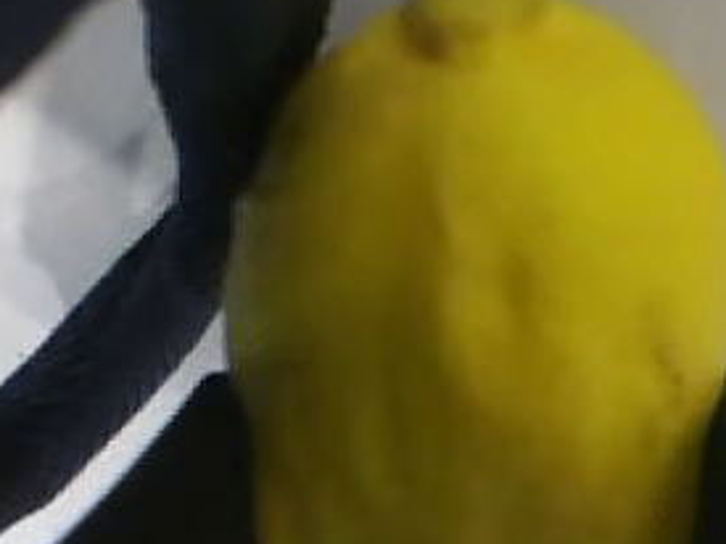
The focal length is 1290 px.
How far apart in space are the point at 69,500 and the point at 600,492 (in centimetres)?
10.0

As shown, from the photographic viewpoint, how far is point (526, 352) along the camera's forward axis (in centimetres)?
10.1

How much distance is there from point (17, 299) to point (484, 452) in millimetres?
94

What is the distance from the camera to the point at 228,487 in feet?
0.324

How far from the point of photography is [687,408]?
0.345 feet

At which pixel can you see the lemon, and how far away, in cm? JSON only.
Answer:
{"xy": [481, 397], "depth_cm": 10.1}

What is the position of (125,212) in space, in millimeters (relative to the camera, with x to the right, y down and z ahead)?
(-29, -8, 165)

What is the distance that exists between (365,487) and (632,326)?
25mm

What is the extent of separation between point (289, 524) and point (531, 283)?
0.029 meters

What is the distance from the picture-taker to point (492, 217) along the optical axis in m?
0.102

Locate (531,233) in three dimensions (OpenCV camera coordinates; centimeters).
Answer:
(1.3, -0.3, 10.1)

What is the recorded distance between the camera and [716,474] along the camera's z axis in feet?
0.330

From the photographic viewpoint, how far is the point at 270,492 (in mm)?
108

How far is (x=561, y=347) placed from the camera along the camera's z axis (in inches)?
3.96

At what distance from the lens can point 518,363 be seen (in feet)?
0.330
